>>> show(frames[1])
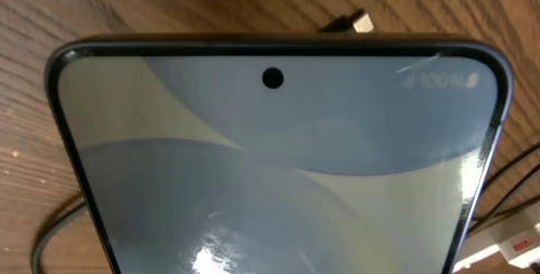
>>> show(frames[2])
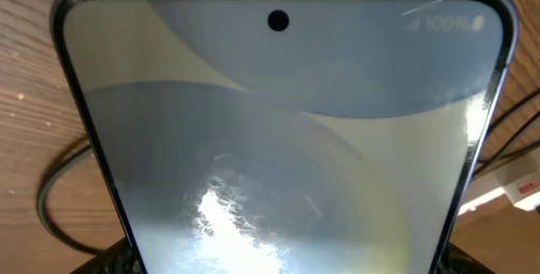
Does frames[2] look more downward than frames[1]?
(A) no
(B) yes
(B) yes
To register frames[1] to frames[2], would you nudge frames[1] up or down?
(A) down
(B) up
(B) up
